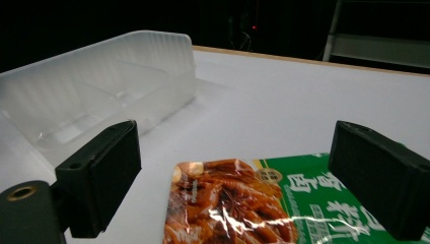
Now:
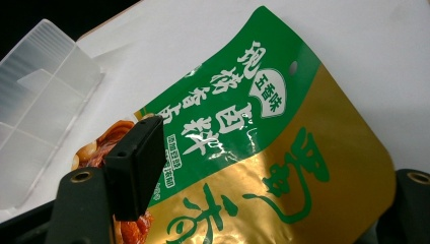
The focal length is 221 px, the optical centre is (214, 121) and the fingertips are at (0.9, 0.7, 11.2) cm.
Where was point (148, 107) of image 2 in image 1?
[270, 162]
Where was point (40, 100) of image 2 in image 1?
[150, 94]
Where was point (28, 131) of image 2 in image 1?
[129, 115]
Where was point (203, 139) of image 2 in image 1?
[353, 225]
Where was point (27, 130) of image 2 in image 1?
[129, 114]
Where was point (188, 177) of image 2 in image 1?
out of view
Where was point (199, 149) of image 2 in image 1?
[350, 234]
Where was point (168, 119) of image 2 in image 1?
[306, 188]
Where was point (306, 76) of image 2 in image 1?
out of view
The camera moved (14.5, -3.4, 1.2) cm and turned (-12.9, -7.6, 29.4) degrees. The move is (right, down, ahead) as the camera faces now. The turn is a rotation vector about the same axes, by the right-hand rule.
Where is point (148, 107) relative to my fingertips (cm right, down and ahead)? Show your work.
Match in image 1: (270, 162)
Lens distortion: small
With the camera's turn undone = (270, 162) rotated by (12.9, 7.6, -29.4) degrees = (302, 73)
Shift in x = 302 - 148 = 154 px
Pixels from centre = 302 - 214 = 88 px
Depth = (focal length * move right - pixels from centre * move ahead) / shift = (221 * 14.5 - 88 * 1.2) / 154 = (3204.5 - 105.6) / 154 = 3098.9 / 154 = 20.1 cm
Right of the camera = (x - centre x) * depth / focal length = (148 - 214) * 20.1 / 221 = -6.0 cm
Down from the camera = (y - centre y) * depth / focal length = (107 - 121) * 20.1 / 221 = -1.3 cm
Offset = (right, down, depth) - fingertips = (-6.0, -1.3, 20.1) - (0.9, 0.7, 11.2) = (-6.9, -2.0, 8.9) cm
If I closed now, would that point be between the fingertips? no
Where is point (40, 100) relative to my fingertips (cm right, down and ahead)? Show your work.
Match in image 1: (150, 94)
Lens distortion: small
With the camera's turn undone = (150, 94) rotated by (12.9, 7.6, -29.4) degrees = (160, 74)
Shift in x = 160 - 40 = 120 px
Pixels from centre = 160 - 214 = -54 px
Depth = (focal length * move right - pixels from centre * move ahead) / shift = (221 * 14.5 - (-54) * 1.2) / 120 = (3204.5 - (-64.8)) / 120 = 3269.3 / 120 = 27.2 cm
Right of the camera: about -21.7 cm
Down from the camera: about -2.7 cm
Offset = (right, down, depth) - fingertips = (-21.7, -2.7, 27.2) - (0.9, 0.7, 11.2) = (-22.6, -3.4, 16.0) cm
If I closed now, would that point be between the fingertips? no
